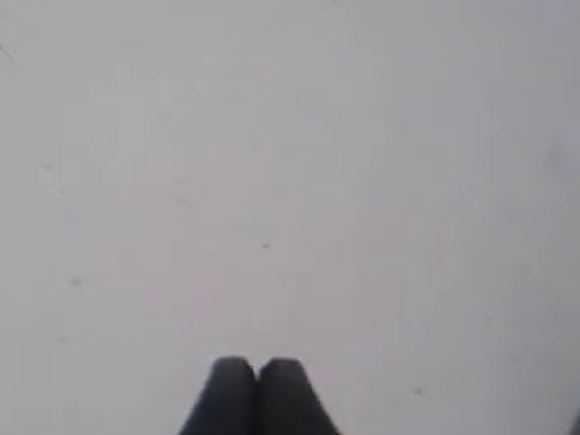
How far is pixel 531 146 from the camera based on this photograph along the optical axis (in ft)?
1.011

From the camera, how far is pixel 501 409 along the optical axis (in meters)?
0.259

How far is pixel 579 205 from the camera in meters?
0.291

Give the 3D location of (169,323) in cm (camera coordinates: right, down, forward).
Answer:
(-4.4, 3.9, 29.7)

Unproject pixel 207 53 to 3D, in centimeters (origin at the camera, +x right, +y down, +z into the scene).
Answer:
(-3.8, -7.5, 36.9)

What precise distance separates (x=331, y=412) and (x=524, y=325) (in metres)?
0.069

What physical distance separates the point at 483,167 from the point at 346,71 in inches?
2.98

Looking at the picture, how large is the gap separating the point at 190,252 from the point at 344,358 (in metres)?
0.075

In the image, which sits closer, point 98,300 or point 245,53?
point 98,300

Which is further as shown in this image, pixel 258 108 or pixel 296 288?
pixel 258 108

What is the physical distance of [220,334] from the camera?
290mm

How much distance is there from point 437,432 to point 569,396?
0.136 ft

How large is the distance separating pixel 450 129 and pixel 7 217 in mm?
186

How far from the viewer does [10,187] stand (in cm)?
34.8

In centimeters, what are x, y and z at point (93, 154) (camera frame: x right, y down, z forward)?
(-8.6, -2.7, 35.0)

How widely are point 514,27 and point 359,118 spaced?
0.075 metres

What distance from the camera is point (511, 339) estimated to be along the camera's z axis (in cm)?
27.0

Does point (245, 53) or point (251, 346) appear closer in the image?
point (251, 346)

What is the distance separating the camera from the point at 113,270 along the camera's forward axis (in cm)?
31.4

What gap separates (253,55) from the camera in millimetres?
363

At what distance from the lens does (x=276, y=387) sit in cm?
10.4
